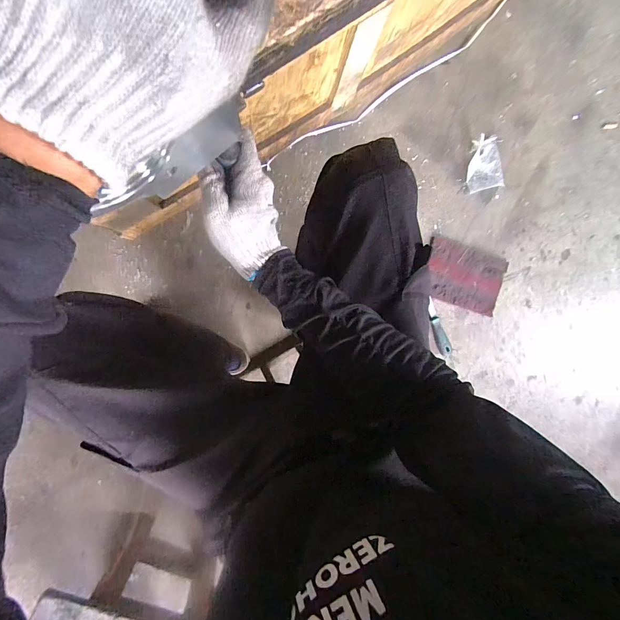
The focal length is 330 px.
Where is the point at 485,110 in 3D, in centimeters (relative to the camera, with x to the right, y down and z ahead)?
(44.1, -50.3, 82.6)

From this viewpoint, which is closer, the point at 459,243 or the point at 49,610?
the point at 49,610

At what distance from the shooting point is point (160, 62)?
0.355 feet

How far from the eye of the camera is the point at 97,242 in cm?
73.8

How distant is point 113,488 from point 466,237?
1.058 metres

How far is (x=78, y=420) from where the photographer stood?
35.5 cm

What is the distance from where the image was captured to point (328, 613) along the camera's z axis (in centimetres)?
18.5

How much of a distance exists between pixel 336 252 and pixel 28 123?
0.305m

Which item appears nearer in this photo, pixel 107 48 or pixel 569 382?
pixel 107 48

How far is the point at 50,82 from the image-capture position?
0.099 meters

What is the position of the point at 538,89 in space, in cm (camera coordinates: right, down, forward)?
(57.6, -55.7, 82.9)

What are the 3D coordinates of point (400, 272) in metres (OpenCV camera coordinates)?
(0.104, -0.044, 0.379)

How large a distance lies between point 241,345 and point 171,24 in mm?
722

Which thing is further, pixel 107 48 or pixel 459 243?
pixel 459 243

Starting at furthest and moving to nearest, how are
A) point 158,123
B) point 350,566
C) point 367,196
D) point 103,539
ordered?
1. point 103,539
2. point 367,196
3. point 350,566
4. point 158,123

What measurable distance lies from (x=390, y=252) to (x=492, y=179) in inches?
24.77

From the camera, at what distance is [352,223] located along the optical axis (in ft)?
1.207

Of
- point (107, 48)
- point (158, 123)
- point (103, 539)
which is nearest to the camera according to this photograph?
point (107, 48)

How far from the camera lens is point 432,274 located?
82.2 cm

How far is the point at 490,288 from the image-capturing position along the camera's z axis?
0.840m

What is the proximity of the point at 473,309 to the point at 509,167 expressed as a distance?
0.367 meters

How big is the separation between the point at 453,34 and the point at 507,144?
0.929ft

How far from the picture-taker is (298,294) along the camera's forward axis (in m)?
0.332
